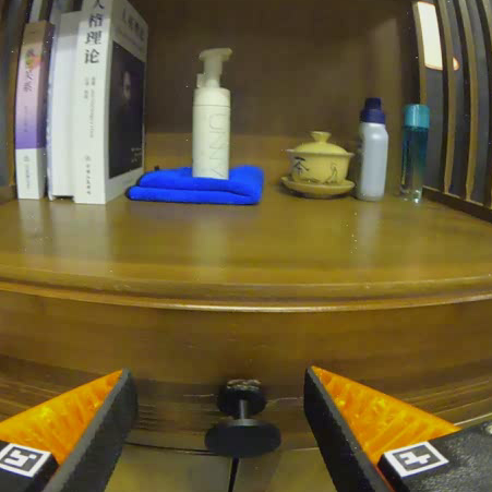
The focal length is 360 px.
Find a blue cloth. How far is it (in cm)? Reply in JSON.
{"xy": [168, 184], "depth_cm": 36.4}
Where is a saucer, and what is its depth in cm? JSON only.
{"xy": [319, 190], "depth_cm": 38.4}
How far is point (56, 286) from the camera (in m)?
0.18
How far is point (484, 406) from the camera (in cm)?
18.4
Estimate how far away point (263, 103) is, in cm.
47.7
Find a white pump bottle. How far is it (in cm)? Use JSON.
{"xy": [212, 97], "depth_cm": 37.7}
